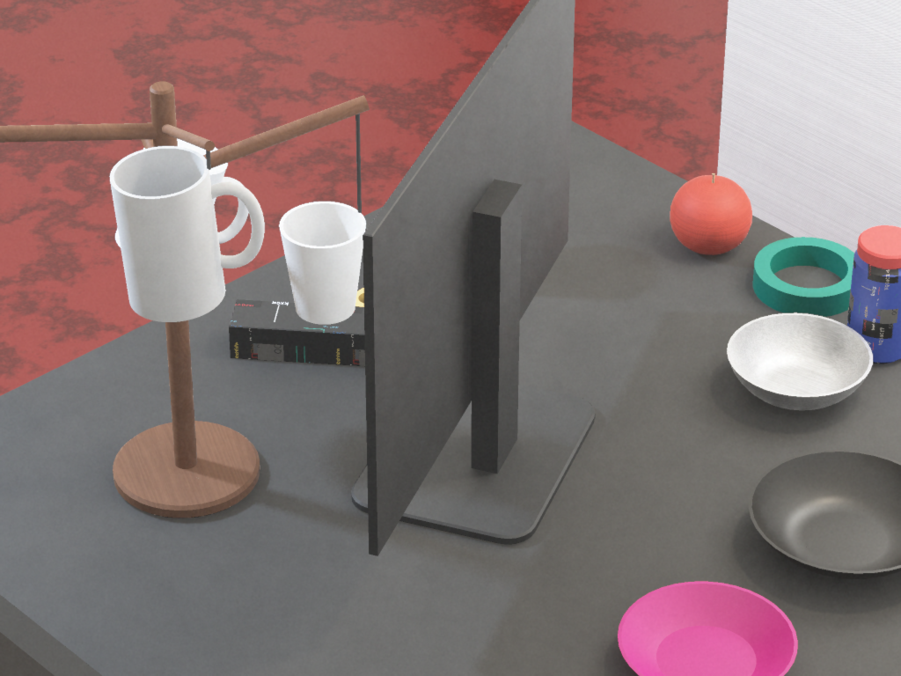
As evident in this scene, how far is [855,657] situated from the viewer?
2.35m

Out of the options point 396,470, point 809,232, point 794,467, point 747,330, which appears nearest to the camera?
point 396,470

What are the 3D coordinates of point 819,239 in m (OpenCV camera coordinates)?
(0.365, -0.097, 2.828)

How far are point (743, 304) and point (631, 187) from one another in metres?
0.24

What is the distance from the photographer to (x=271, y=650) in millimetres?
2359

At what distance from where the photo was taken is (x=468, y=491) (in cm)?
251.8

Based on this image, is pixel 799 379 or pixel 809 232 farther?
pixel 809 232

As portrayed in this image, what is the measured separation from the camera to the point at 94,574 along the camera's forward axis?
2440 mm

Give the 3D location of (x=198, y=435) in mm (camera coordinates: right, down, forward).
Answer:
(-227, 88, 2579)

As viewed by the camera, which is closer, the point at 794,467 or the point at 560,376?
the point at 794,467

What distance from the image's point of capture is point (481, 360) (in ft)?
8.12

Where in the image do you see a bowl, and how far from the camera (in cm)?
(799, 360), 269.0 cm

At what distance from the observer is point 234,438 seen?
257.5cm

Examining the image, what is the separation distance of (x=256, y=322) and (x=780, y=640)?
625 mm

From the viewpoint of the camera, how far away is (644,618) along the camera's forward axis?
7.768ft

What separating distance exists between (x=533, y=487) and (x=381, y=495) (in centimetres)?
25.1

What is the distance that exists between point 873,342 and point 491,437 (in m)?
0.40

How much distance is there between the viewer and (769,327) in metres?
2.69
